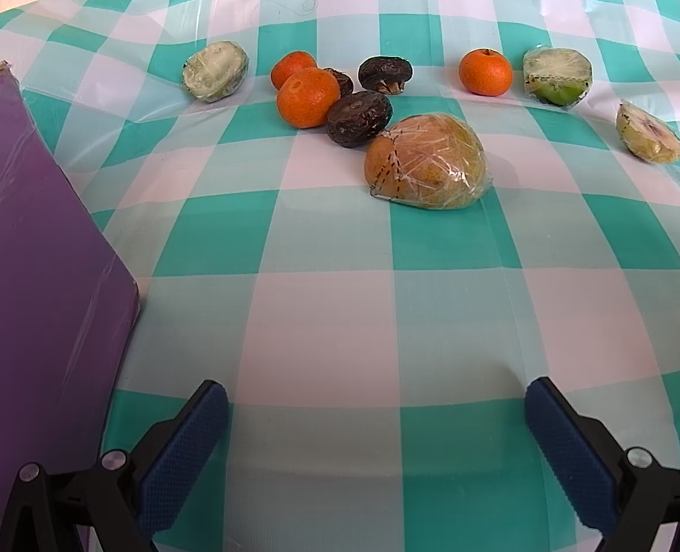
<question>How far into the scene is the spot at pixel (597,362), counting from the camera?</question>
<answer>11.0 cm</answer>
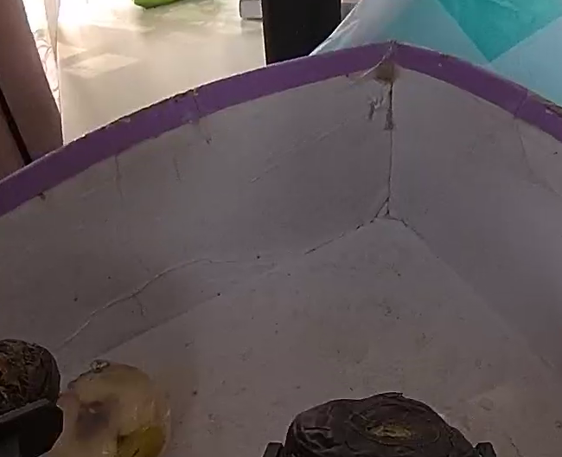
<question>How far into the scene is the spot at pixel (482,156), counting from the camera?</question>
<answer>23.9 cm</answer>
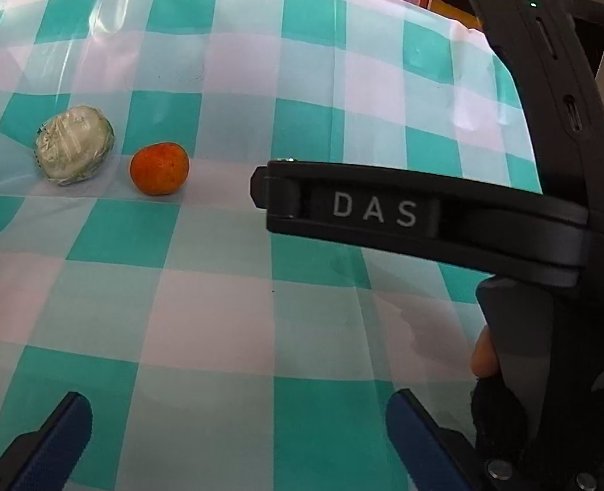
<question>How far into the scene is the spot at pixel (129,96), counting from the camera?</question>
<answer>24.6 cm</answer>
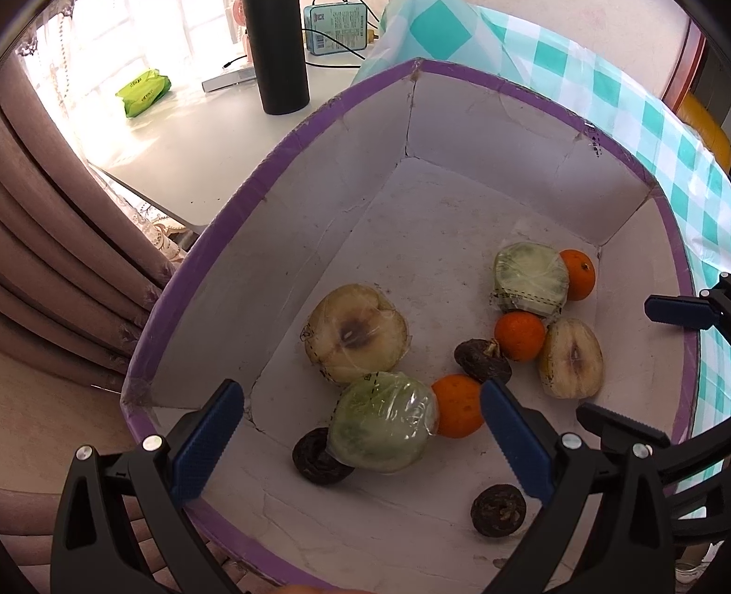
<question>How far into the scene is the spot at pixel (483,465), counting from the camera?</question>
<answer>16.6 cm</answer>
